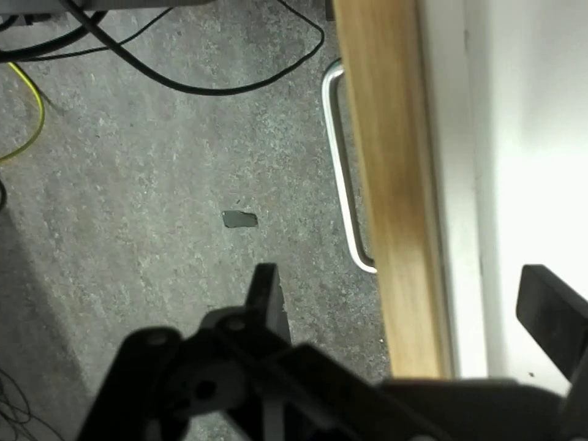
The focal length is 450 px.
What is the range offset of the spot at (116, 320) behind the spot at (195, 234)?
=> around 26.6 centimeters
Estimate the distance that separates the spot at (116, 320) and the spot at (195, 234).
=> around 49.4 centimeters
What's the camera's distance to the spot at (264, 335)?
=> around 11.1 centimeters
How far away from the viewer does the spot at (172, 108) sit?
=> around 105.2 centimeters
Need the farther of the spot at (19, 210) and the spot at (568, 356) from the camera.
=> the spot at (19, 210)
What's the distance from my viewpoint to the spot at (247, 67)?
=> around 94.3 centimeters
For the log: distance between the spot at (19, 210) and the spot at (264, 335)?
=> around 154.0 centimeters
